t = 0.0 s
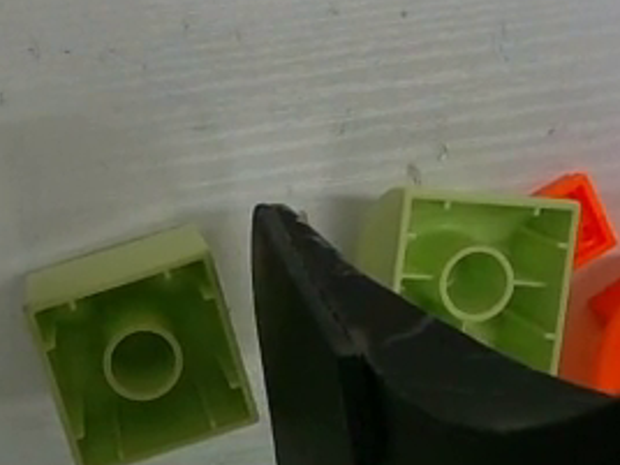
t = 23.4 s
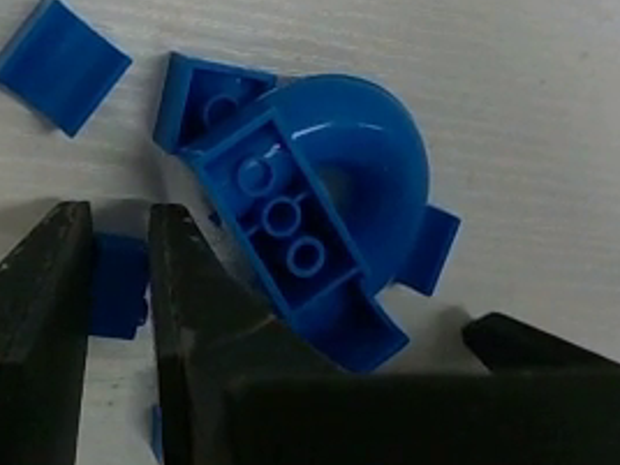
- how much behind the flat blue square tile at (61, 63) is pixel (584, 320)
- approximately 6.7 cm
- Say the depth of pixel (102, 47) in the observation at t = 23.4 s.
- approximately 13.7 cm
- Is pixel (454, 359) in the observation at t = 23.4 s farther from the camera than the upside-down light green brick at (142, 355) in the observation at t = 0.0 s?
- yes
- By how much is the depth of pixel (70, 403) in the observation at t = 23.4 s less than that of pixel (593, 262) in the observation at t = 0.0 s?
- 7.5 cm
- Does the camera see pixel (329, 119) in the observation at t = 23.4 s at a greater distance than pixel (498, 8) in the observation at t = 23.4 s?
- no
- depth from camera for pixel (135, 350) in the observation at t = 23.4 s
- approximately 16.2 cm
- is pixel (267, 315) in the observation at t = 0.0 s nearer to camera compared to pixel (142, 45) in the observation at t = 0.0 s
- yes
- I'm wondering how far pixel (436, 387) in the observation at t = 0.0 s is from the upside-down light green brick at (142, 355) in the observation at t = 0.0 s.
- approximately 9.0 cm
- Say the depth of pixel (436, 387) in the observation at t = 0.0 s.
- approximately 7.8 cm
